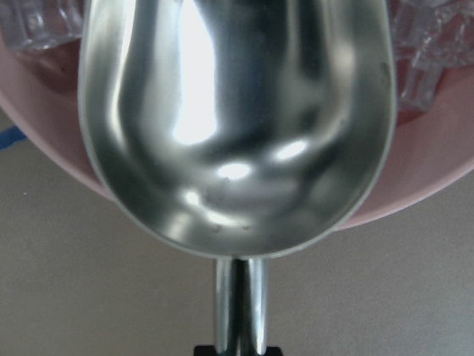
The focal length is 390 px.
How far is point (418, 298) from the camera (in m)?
0.265
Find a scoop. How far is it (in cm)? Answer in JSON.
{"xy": [236, 91], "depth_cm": 12.7}
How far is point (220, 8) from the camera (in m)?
0.126
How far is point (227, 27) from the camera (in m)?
0.126
